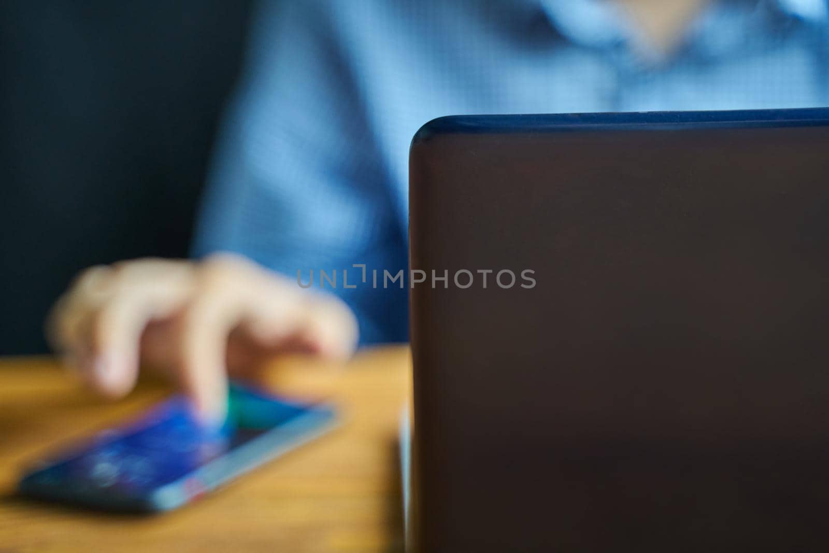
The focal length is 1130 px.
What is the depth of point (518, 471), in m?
0.36
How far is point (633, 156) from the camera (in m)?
0.34
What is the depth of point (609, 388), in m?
0.35
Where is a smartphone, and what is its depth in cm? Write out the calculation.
Position in the image: (175, 453)
Edges: (20, 491), (334, 411)
Size in pixels = sqrt((334 - 20)^2 + (491 - 411)^2) = 324 px
Real size ≈ 13.0 cm
Depth = focal length * real size / size in pixels = 1130 * 13.0 / 324 = 45.3 cm
